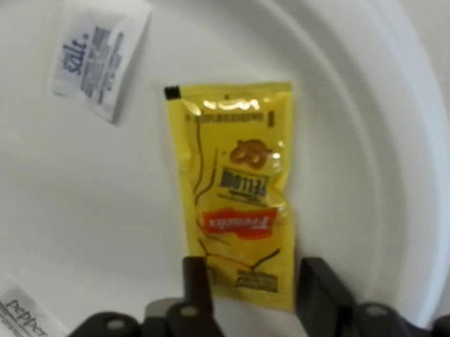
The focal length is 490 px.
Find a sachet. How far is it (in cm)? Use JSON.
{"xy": [242, 171], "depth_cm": 15.2}
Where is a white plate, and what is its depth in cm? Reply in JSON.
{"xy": [432, 164], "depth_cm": 12.7}
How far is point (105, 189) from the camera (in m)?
0.173
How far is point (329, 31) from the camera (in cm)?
12.0
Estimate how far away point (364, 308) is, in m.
0.128
